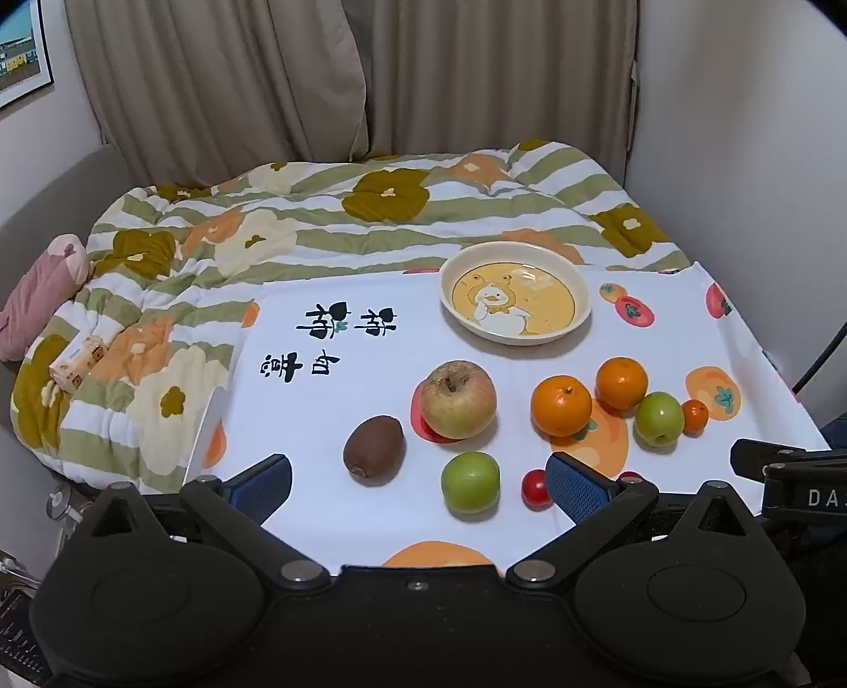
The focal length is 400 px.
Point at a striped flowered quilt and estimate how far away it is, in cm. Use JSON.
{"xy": [186, 261], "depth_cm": 97.1}
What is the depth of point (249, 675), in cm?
3.6
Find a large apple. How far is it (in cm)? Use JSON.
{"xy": [457, 395], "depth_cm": 34.5}
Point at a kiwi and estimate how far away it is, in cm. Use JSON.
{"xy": [375, 445], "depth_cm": 34.6}
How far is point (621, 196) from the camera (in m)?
1.00
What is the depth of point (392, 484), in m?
0.36
